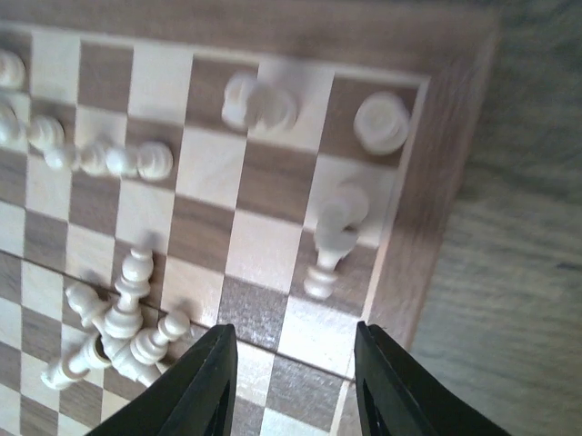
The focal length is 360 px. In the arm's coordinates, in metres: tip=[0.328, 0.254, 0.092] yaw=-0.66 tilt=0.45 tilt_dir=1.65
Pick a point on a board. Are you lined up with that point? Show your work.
Board: at (227, 226)
Where the gripper would land: (328, 298)
Offset right in the picture: about -0.047 m
Offset up in the picture: about 0.023 m
Picture right, in the arm's axes = (cos(yaw), sin(yaw)) = (cos(-0.66), sin(-0.66)) = (0.790, -0.613)
Picture up, in the arm's axes = (-sin(yaw), cos(yaw)) = (0.613, 0.790)
Move = offset right * picture right + offset up * picture up = -0.047 * (0.790, -0.613) + 0.023 * (0.613, 0.790) = (-0.023, 0.047) m
New position = tip + move = (0.328, 0.254) + (-0.023, 0.047) = (0.305, 0.301) m
Distance to move = sqrt((-0.023)^2 + 0.047^2) = 0.052 m
Lined up (within 0.02 m)? 0.052 >= 0.02, so no
